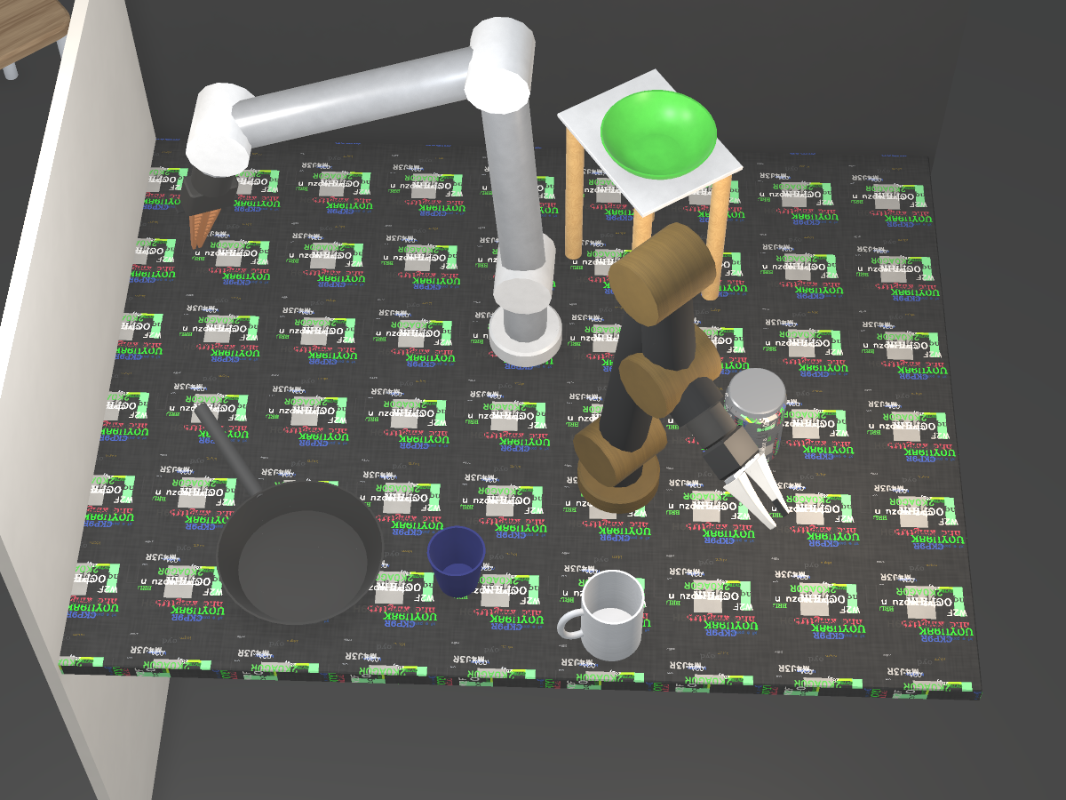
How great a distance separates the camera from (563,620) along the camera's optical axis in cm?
283.2

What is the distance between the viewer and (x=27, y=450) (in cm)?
270.3

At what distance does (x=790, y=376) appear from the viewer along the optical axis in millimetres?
3167

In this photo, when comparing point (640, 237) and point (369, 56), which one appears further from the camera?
point (369, 56)

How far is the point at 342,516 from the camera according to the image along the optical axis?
118.74 inches

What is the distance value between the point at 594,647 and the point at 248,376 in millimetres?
714

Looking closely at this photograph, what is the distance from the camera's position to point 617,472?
2.929 metres

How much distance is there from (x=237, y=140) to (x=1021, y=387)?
6.219ft

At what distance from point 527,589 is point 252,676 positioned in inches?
16.02

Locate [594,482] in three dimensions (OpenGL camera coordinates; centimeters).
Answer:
(9.0, -12.0, -301.7)

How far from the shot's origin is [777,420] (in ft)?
9.806

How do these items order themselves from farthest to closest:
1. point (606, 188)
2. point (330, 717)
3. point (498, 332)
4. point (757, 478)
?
point (330, 717), point (606, 188), point (498, 332), point (757, 478)

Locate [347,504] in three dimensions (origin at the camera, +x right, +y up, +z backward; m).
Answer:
(-0.270, -0.152, -3.004)

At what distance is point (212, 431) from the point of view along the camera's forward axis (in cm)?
303.5

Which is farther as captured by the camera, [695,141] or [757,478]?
[695,141]

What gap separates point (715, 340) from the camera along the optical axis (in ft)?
10.525

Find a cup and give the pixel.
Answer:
(457, 559)

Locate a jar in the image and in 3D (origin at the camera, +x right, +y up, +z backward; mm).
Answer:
(758, 407), at (324, -11, -2965)

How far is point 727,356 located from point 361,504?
624mm
